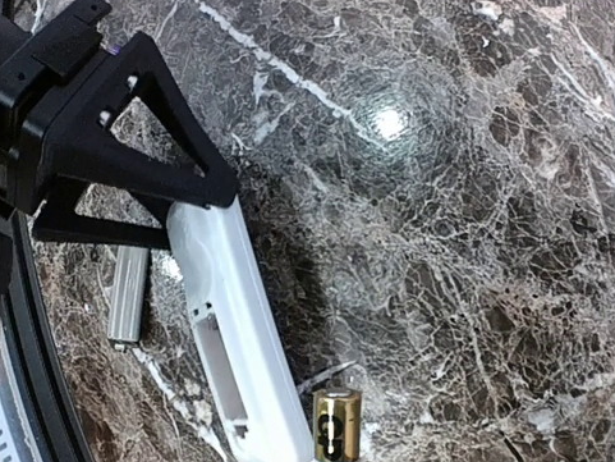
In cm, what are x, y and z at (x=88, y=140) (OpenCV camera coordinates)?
(-7.3, -3.1, 13.2)

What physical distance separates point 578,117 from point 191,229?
0.610 feet

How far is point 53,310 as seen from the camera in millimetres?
260

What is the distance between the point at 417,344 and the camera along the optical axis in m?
0.180

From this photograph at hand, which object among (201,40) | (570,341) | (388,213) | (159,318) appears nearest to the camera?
(570,341)

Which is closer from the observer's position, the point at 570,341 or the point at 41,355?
the point at 570,341

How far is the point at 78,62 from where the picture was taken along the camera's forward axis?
13.5 cm

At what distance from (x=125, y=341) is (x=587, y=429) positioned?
234mm

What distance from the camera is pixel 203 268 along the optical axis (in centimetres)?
18.4

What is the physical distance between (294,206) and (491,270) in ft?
0.316

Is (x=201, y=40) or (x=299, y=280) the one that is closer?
(x=299, y=280)

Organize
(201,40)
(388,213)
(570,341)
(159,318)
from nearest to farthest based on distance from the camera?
(570,341) < (388,213) < (159,318) < (201,40)

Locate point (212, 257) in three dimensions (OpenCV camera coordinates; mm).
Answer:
(-40, 11, 180)

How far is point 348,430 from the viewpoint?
84 millimetres

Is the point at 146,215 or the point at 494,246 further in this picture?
the point at 146,215

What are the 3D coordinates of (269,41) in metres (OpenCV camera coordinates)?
(-0.023, -0.109, 0.238)

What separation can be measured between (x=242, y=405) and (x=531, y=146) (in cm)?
17.0

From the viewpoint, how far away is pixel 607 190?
163mm

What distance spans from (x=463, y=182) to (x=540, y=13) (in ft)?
0.347

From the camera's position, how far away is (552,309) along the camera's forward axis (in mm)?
163

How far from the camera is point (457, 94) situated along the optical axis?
0.195 m

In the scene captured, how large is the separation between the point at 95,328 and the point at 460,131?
0.233m

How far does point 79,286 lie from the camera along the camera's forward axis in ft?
0.832
